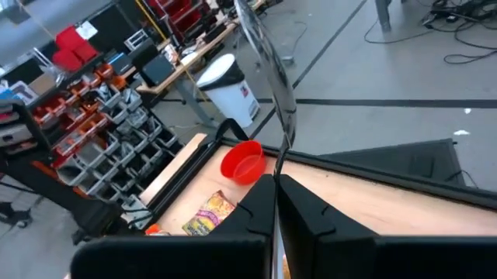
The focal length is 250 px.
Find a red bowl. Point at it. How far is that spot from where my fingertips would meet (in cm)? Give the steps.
Where the fingertips would meet: pixel (274, 184), depth ≈ 10.9 cm
Red bowl: pixel (244, 161), depth ≈ 66.3 cm
Ahead = object depth - fingertip depth = 66.3 - 10.9 = 55.4 cm
Right of the fingertips ≈ -2.5 cm
Down from the fingertips ≈ 3.5 cm
Distance = √(ahead² + right² + down²) = √(55.4² + (-2.5)² + 3.5²) = 55.6 cm
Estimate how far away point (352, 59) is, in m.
2.367
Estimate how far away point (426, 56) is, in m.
1.857
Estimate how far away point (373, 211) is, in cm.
40.5
